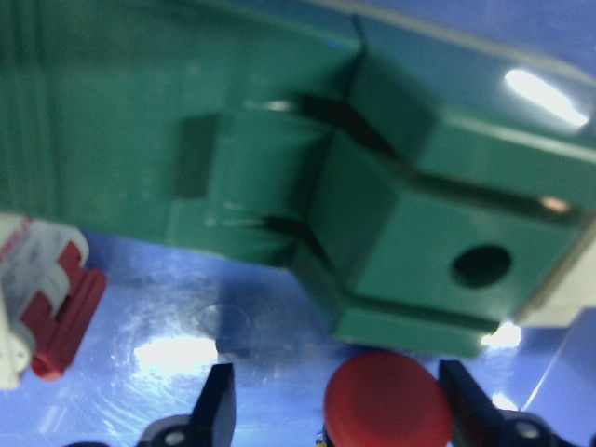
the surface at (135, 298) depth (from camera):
125mm
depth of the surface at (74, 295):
99mm
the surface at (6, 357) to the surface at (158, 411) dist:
94mm
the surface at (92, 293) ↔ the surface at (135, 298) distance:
21mm
